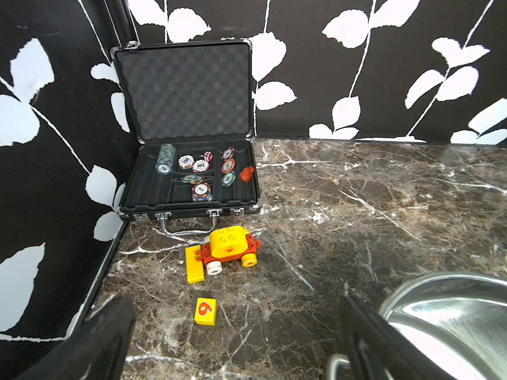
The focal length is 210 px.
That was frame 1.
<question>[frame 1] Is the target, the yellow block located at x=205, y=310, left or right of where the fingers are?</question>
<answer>left</answer>
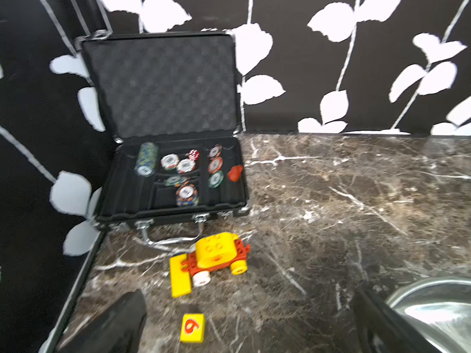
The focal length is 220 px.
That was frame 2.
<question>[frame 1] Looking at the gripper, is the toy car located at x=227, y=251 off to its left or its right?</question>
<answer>left</answer>
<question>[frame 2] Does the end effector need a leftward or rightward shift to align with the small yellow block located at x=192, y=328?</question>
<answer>left</answer>
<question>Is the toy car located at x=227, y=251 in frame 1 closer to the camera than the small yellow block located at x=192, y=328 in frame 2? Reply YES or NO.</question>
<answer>NO</answer>
